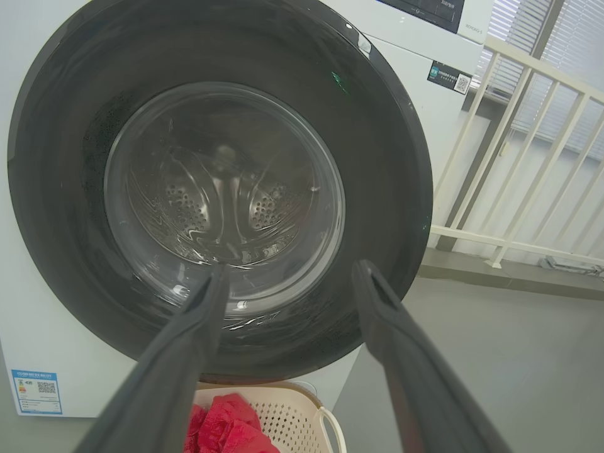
Camera-wise, pixel (453, 50) or pixel (469, 165), which is closer? Pixel (453, 50)
Say whether pixel (120, 86) is located less than 2 feet from the camera that shot this. Yes
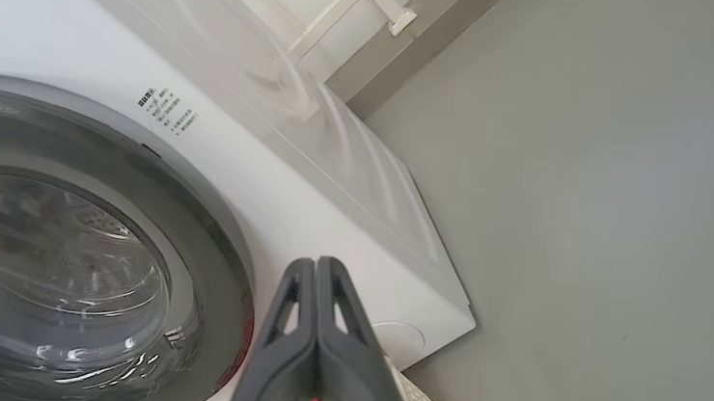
Camera-wise, pixel (190, 365) or pixel (408, 27), which is closer? Pixel (190, 365)
Say whether pixel (582, 395) is located less than 2 feet from the camera that shot this. Yes
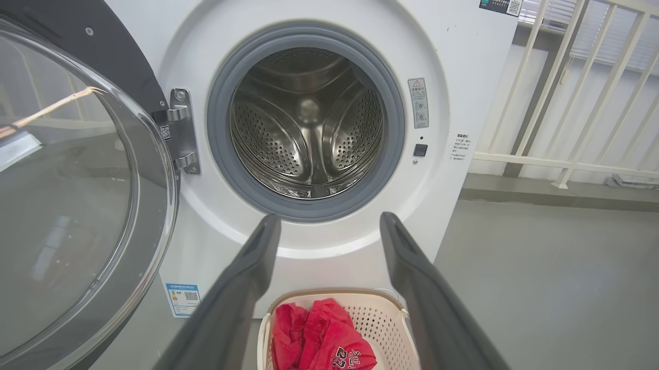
Camera-wise, pixel (458, 50) or pixel (142, 129), which is closer? Pixel (142, 129)
Say whether pixel (381, 348) is located less than 3 feet from the camera that shot this. Yes
